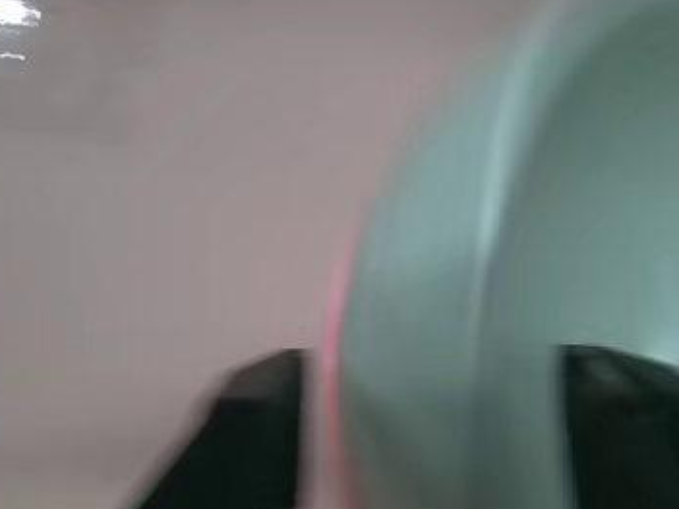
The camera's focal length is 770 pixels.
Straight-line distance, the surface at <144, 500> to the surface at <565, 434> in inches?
1.8
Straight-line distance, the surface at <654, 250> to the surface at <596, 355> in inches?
3.8
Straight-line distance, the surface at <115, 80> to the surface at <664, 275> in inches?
6.3
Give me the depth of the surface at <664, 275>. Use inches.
6.9
